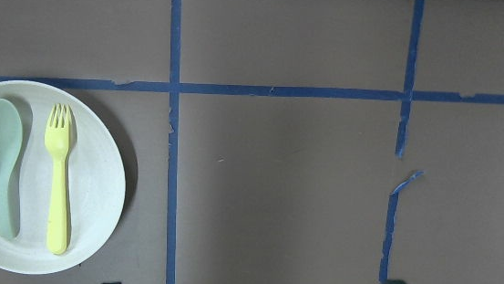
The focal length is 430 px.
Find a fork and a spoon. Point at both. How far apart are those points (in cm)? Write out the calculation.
Fork: at (57, 135), depth ≈ 42.4 cm
Spoon: at (5, 122), depth ≈ 42.3 cm
Offset in the image plane ≈ 5.4 cm
Depth offset = 42.4 - 42.3 = 0.1 cm
Total distance = √(offset in the image plane² + depth offset²) = √(5.4² + 0.1²) = 5.4 cm
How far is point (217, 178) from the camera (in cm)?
45.5
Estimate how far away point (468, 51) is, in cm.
42.6
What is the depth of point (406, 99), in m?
0.437
